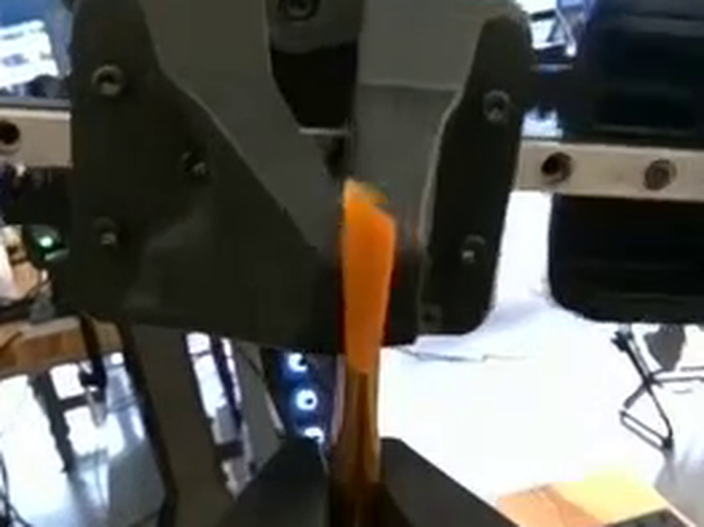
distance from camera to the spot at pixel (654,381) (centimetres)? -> Somewhere near 253.7 centimetres.
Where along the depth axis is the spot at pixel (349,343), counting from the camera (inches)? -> Its depth is about 3.6 inches.
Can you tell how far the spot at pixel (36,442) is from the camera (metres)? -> Approximately 2.820 metres.
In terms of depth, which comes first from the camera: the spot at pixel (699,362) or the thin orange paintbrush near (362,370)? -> The thin orange paintbrush near (362,370) is nearer the lens.
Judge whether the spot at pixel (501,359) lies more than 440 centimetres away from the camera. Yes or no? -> no
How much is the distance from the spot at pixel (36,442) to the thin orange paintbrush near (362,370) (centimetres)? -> Approximately 298.6 centimetres.
